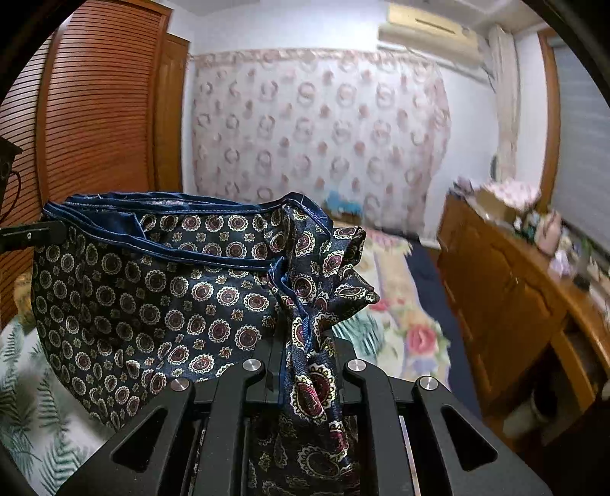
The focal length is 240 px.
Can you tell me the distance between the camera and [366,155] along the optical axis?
1.681 metres

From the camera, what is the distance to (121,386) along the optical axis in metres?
0.110

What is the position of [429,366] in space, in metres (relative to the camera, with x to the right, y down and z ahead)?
(0.334, 0.275, 0.526)

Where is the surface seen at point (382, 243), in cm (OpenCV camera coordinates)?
(41.0, -9.7, 118.8)

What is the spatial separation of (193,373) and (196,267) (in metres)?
0.065

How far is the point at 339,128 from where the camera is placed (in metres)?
1.620

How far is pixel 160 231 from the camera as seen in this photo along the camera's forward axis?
0.144 meters

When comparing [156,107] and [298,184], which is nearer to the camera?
[156,107]

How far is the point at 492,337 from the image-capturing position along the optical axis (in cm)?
95.4

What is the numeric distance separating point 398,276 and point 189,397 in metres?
0.942

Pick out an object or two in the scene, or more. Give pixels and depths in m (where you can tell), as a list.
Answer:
- garment [152,290]: 0.138 m
- louvred wooden wardrobe [95,107]

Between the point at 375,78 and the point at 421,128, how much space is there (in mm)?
531

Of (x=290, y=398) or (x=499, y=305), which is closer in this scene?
(x=290, y=398)

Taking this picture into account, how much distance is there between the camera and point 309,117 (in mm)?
1613

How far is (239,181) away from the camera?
1.928 metres

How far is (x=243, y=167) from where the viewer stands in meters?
1.867

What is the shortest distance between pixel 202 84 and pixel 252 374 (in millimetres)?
2345

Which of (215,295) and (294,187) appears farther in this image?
(294,187)
